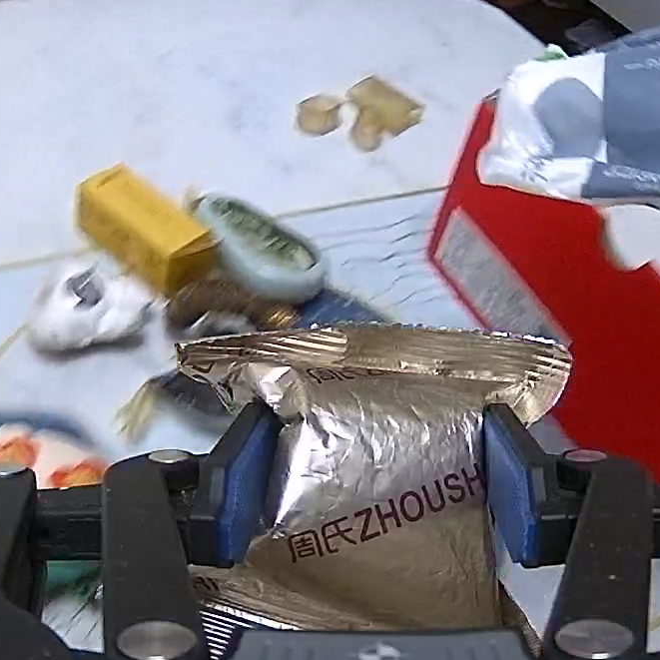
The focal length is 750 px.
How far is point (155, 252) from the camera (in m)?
0.355
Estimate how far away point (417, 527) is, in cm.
13.2
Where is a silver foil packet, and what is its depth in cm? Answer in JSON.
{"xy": [375, 484], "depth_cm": 13.0}
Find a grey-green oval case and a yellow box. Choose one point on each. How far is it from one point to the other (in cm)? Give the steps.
Grey-green oval case: at (265, 255), depth ≈ 38.0 cm
Yellow box: at (126, 214), depth ≈ 36.3 cm
Offset in the image plane ≈ 7.2 cm
Depth offset = 38.0 - 36.3 = 1.7 cm
Straight-line distance = √(offset in the image plane² + depth offset²) = √(7.2² + 1.7²) = 7.4 cm
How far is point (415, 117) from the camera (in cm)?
53.7
